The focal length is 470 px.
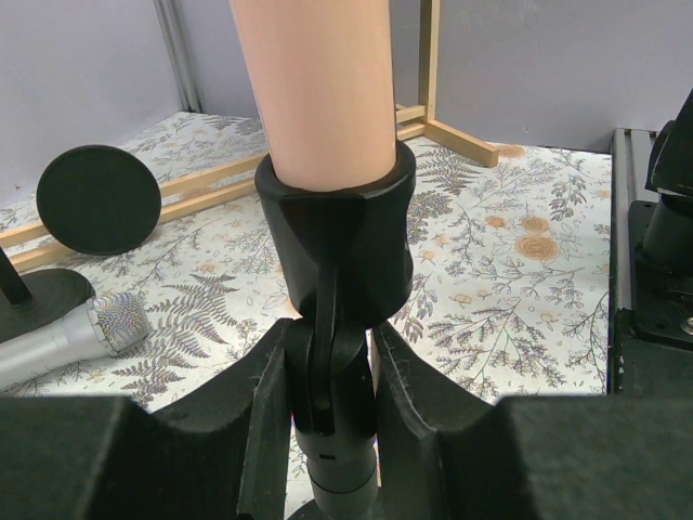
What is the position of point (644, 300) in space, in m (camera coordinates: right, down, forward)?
(0.237, 0.032, 0.368)

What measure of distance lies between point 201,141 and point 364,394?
2.233 feet

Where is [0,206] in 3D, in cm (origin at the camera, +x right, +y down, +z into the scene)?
(-45.7, -7.1, 60.5)

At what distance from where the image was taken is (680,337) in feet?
1.099

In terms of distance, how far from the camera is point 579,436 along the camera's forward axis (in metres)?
0.032

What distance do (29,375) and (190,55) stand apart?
0.689m

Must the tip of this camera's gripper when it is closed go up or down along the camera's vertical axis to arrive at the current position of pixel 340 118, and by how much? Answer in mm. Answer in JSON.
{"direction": "up", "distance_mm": 50}

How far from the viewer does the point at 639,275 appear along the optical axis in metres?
0.388

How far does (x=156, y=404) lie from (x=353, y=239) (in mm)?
285

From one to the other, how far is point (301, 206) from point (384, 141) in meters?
0.024

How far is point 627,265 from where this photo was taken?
16.03 inches

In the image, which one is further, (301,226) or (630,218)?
(630,218)

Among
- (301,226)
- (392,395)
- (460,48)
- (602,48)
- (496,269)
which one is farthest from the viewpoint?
(460,48)

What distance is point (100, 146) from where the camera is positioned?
44.7cm

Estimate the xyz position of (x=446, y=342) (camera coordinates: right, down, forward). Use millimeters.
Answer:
(78, 64, 362)

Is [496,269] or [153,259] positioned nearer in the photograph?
[496,269]

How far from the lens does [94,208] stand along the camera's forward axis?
45.9 centimetres

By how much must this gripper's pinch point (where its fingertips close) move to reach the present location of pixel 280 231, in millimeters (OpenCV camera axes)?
(-13, -27, -34)

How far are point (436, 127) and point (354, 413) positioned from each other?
1.910 ft

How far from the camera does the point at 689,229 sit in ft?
1.154

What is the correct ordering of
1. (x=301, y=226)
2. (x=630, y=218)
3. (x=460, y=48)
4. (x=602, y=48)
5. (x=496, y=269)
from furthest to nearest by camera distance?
(x=460, y=48)
(x=602, y=48)
(x=630, y=218)
(x=496, y=269)
(x=301, y=226)

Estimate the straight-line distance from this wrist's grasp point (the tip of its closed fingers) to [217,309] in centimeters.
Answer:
28.6

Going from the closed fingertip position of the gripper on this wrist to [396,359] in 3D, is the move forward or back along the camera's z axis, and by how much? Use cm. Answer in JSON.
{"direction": "back", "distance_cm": 4.4}

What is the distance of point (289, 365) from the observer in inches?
4.49

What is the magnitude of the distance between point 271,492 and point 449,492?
4.0 cm

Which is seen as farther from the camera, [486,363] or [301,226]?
[486,363]

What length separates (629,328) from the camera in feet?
1.159
